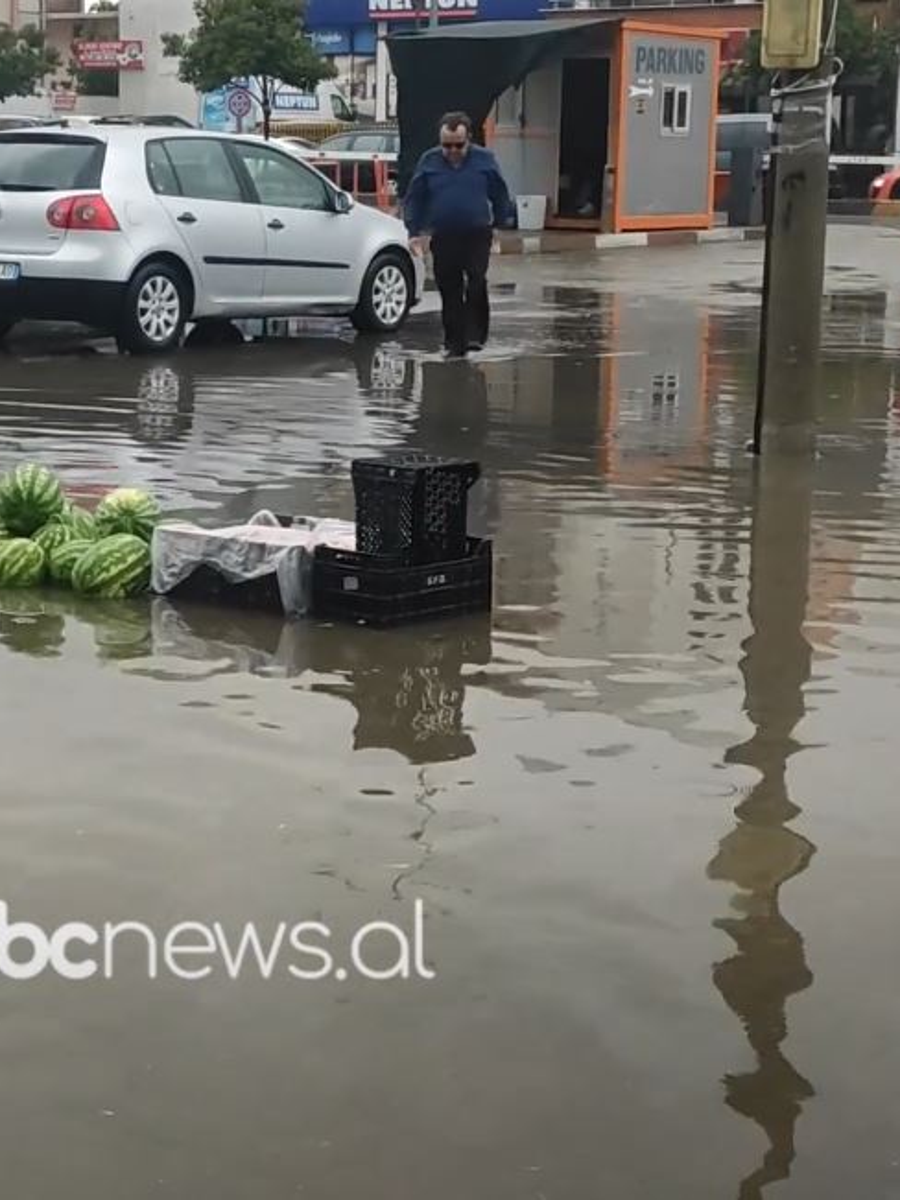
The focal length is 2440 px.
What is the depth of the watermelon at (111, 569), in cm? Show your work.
Edges: (73, 568), (150, 568)
Physical span ≈ 27.2 cm
Apparent span = 150 - 73 = 77 px
Depth = focal length · physical span / apparent span = 2440 · 27.2 / 77 = 861.9 cm
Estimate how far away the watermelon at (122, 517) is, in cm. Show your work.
Edges: (93, 513), (160, 513)
Physical span ≈ 24.7 cm
Apparent span = 160 - 93 = 67 px
Depth = focal length · physical span / apparent span = 2440 · 24.7 / 67 = 899.5 cm
